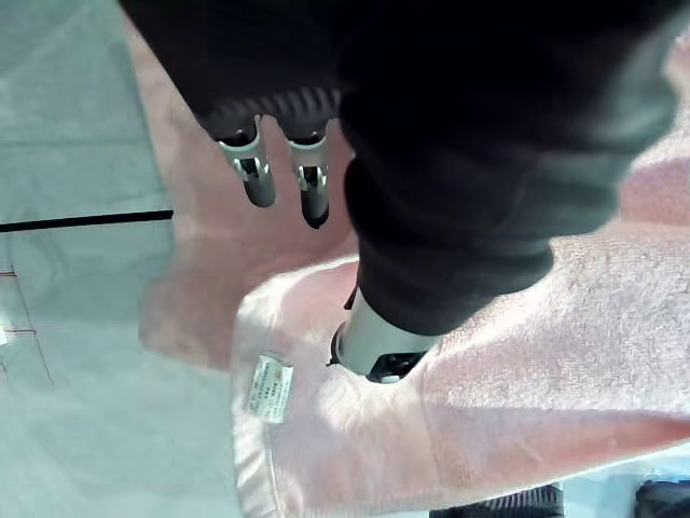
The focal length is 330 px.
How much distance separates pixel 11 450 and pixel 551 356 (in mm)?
529

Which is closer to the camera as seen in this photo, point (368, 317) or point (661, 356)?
point (368, 317)

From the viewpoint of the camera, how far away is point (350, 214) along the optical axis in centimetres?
7.2

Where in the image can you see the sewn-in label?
[268, 387]

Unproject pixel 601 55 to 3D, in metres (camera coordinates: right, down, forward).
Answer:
(0.031, -0.027, 0.041)

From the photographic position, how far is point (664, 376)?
0.193 meters

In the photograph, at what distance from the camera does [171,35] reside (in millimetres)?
68

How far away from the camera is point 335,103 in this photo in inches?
3.09

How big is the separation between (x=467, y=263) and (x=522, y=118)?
0.085ft

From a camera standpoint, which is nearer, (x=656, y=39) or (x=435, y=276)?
(x=656, y=39)

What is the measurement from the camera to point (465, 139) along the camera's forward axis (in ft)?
0.166

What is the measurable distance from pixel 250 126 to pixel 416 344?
0.095 m

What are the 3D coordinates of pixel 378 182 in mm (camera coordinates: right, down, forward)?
(5, -16, 61)

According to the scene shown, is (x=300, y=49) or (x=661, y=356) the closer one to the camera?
(x=300, y=49)

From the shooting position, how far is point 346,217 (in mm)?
216

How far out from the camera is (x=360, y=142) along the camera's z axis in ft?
0.203

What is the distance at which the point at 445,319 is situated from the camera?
0.248 ft
